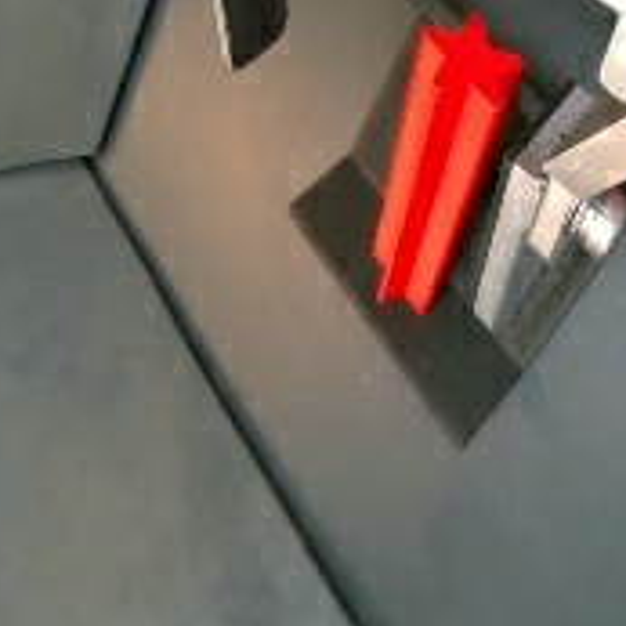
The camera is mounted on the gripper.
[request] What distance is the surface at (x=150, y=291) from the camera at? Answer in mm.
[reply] 392mm, roughly.
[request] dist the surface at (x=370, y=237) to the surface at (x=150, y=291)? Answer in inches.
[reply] Best guess: 7.2in.
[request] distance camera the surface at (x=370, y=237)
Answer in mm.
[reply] 276mm or so.
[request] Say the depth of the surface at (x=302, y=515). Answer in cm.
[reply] 34.8cm from the camera.
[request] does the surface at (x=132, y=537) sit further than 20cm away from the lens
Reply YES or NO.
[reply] YES
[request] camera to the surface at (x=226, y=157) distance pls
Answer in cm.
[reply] 35.2cm.
